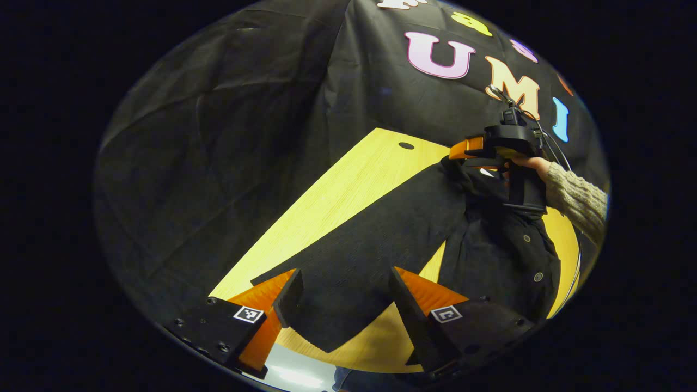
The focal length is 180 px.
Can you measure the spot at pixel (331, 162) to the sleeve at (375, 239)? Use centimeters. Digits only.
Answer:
78.4
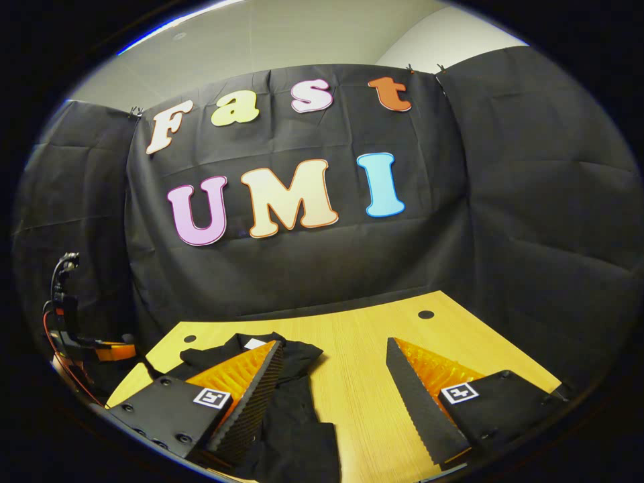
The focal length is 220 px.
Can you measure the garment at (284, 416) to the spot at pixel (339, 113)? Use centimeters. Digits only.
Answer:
115.5
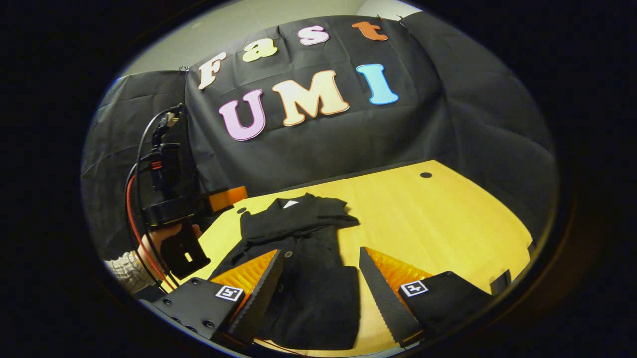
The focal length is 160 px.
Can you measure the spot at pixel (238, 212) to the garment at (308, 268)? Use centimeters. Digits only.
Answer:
49.1
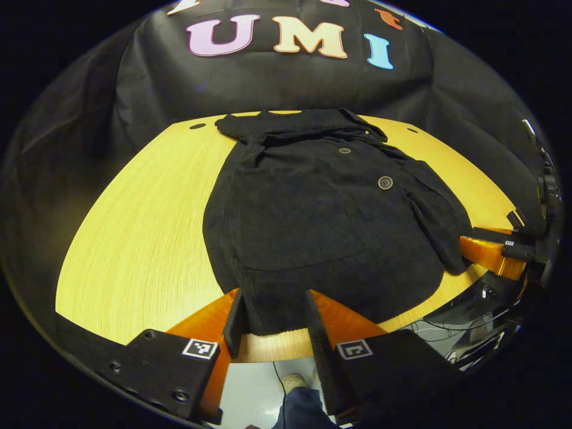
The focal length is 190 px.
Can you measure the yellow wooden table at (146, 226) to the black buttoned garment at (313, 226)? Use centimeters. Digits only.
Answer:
18.9
